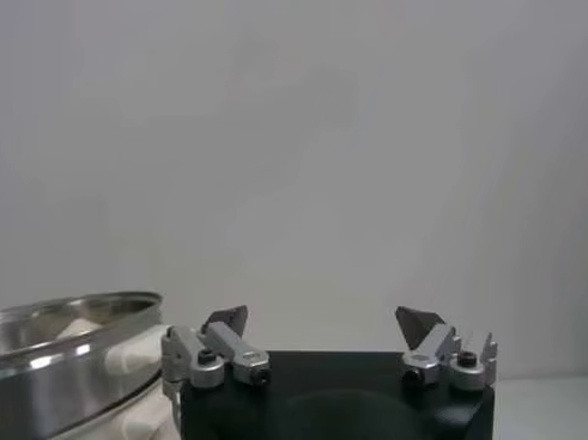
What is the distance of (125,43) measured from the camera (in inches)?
23.33

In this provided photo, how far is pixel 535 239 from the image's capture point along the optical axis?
0.581 m

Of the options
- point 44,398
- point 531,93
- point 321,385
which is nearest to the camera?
point 321,385

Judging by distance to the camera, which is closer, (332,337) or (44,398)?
(44,398)

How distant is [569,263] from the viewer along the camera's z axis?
1.901ft

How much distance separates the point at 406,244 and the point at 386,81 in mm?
246

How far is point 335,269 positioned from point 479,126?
305mm

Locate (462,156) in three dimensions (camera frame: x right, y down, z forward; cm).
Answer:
(25.4, -9.6, 58.0)

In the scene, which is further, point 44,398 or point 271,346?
point 271,346

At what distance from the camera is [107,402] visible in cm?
33.6

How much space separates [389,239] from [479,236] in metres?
0.136

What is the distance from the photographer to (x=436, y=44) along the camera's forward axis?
0.573 metres

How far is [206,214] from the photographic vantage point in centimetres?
60.8

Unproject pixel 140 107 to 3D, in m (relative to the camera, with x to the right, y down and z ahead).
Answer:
(-0.232, -0.171, 0.599)

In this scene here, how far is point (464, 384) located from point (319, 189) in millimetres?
471

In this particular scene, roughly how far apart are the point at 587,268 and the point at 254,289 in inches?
20.06

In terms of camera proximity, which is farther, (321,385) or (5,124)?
(5,124)

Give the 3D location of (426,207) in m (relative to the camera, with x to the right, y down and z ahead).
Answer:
(0.202, -0.019, 0.588)

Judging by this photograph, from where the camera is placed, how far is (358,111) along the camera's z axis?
58.5 centimetres

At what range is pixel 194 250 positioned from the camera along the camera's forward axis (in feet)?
2.010

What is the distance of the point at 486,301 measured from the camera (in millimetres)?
591

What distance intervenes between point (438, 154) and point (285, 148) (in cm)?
23.1

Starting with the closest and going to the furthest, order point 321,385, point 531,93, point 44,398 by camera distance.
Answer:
point 321,385 < point 44,398 < point 531,93
